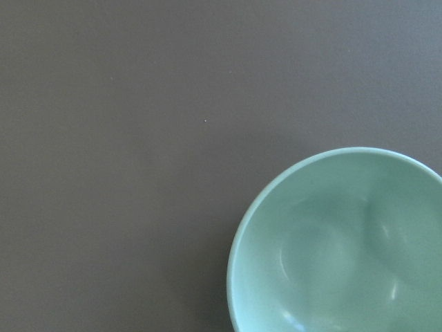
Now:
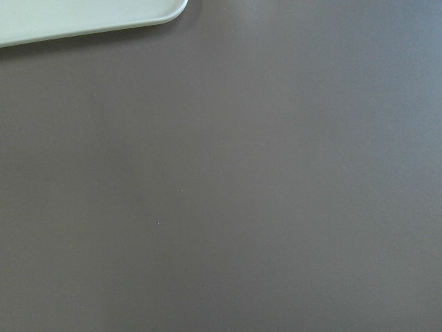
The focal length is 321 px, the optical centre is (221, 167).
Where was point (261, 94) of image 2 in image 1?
out of view
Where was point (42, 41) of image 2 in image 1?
out of view
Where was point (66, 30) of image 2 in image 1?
out of view
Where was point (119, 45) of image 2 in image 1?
out of view
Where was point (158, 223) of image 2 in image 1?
[200, 121]
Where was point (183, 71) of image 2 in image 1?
out of view
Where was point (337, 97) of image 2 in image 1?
out of view
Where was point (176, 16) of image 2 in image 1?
out of view
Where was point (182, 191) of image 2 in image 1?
[226, 72]
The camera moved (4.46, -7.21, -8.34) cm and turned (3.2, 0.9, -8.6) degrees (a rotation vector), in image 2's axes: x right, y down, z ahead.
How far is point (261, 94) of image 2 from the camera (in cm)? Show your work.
Match in image 1: out of view, so can't triangulate
Depth ~ 31.1 cm
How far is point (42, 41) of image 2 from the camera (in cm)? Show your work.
Match in image 1: out of view, so can't triangulate
Depth ~ 29.7 cm
